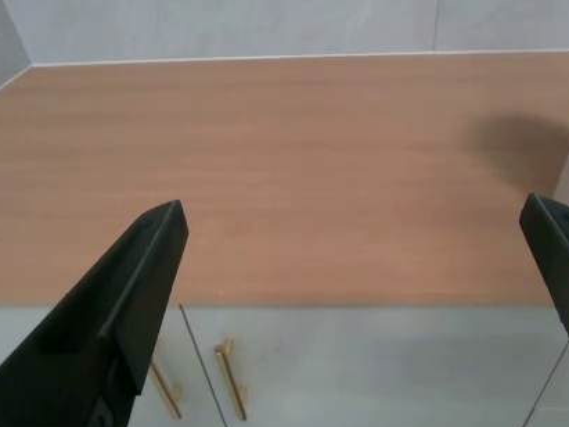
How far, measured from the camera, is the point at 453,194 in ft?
1.615

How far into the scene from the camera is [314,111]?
2.233ft

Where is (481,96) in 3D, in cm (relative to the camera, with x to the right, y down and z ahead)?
(30.8, -18.3, 68.7)

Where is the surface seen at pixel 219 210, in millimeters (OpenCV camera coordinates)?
(-70, -3, 504)

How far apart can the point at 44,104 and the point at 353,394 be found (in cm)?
66.0

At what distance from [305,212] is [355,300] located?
12.9 centimetres

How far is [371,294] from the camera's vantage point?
1.284 feet

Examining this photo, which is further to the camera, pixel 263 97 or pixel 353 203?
pixel 263 97

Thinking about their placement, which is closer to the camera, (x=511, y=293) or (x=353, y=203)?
(x=511, y=293)

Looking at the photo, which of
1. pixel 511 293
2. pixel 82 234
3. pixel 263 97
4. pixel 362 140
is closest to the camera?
pixel 511 293

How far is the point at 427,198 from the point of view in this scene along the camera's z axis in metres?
0.489

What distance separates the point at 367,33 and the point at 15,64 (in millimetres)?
655

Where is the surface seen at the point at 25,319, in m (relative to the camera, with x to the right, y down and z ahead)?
(-0.245, 0.101, 0.442)

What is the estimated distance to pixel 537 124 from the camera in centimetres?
60.6

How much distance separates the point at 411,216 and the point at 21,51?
82.4 cm

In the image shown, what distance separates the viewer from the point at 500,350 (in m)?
0.455

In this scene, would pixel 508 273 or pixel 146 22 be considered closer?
pixel 508 273

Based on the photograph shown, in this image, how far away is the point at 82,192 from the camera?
0.557m

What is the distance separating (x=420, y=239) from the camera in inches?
17.29

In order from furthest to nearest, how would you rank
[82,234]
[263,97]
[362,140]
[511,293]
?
[263,97]
[362,140]
[82,234]
[511,293]

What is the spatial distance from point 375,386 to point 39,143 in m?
0.563

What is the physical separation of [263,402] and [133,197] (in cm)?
29.7

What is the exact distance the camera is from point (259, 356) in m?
0.484
